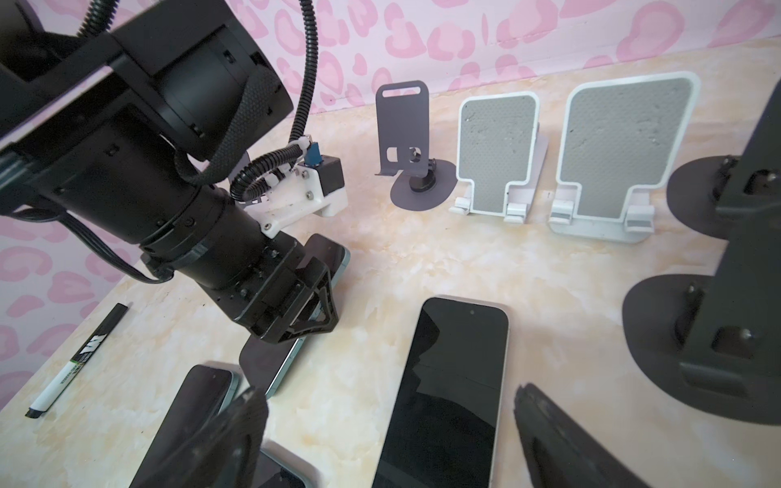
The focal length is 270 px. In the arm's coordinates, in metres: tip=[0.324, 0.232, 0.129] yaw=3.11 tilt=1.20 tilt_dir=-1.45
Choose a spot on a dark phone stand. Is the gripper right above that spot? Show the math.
Dark phone stand: pixel (424, 185)
Going straight down, the gripper lands at: (454, 446)
Offset right in the picture: about 0.001 m
Offset up in the picture: about 0.239 m
Picture right, in the arm's axes = (cos(yaw), sin(yaw)) = (cos(3.11), sin(3.11)) = (-1.000, 0.032)
Picture up, in the arm's axes = (-sin(yaw), cos(yaw)) = (-0.032, -1.000)
Move = offset right * picture right + offset up * picture up = 0.001 * (-1.000, 0.032) + 0.239 * (-0.032, -1.000) = (-0.009, -0.239) m
Goal = tip + move = (0.324, 0.232) + (-0.009, -0.239) = (0.315, -0.007) m
Length of the move = sqrt((-0.009)^2 + (-0.239)^2) = 0.239 m
Lined up (within 0.02 m)? 0.239 >= 0.02, so no
